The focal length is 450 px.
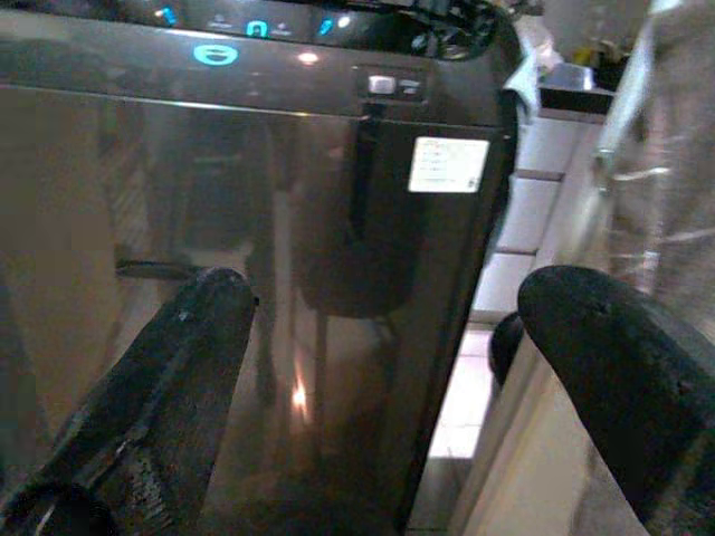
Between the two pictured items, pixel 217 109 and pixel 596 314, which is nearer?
pixel 596 314

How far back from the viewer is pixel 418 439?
0.515 m

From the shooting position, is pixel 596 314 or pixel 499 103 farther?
pixel 499 103

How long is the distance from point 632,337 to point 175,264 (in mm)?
333

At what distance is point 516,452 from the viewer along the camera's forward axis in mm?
455

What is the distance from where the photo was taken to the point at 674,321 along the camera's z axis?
2.79 inches

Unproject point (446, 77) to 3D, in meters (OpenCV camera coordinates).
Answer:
(0.062, -0.131, 0.318)

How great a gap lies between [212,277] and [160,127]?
248mm

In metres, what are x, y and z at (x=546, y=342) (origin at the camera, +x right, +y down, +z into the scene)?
(0.039, 0.016, 0.093)

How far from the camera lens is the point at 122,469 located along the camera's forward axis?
5.5 centimetres

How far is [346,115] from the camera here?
30.9 centimetres

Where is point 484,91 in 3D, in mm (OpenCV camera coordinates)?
(91, -125, 326)

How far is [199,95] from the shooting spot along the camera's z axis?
0.968 ft

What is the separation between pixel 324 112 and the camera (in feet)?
1.004

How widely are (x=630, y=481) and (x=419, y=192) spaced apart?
28.3cm

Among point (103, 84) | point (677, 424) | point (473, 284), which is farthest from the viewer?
point (473, 284)

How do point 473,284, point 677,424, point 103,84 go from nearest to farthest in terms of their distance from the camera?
point 677,424
point 103,84
point 473,284

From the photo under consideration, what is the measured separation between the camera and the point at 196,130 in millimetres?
302

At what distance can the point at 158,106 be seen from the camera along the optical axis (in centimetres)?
29.3

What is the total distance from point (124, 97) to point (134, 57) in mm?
26

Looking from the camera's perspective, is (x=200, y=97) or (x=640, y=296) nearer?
(x=640, y=296)

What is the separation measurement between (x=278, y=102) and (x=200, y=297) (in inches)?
9.74
